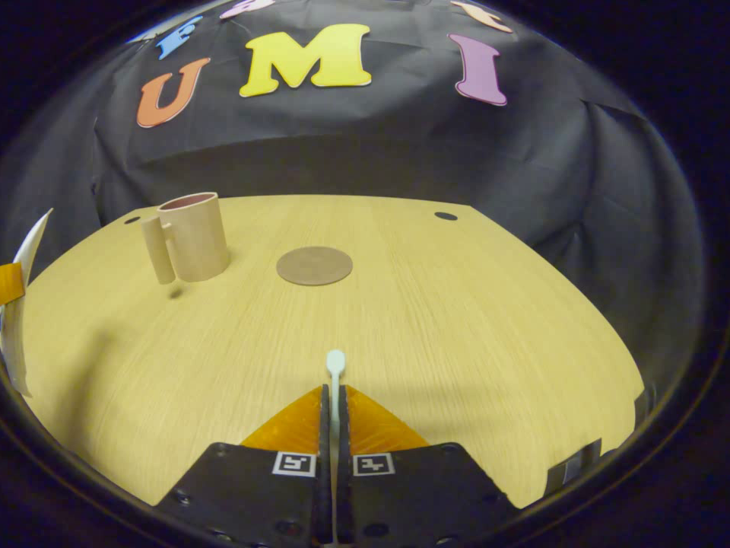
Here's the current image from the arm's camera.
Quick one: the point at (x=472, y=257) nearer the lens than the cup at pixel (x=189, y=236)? no
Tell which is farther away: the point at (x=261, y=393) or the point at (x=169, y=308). the point at (x=169, y=308)
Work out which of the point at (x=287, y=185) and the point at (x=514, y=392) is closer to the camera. the point at (x=514, y=392)
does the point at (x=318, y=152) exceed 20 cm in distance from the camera yes
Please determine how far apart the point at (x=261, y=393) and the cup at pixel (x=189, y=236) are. about 19.6 cm
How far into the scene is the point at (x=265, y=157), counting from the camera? about 51.7 cm
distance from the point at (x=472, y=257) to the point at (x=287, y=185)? about 48.4 cm
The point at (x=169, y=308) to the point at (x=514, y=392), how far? about 32.3 cm
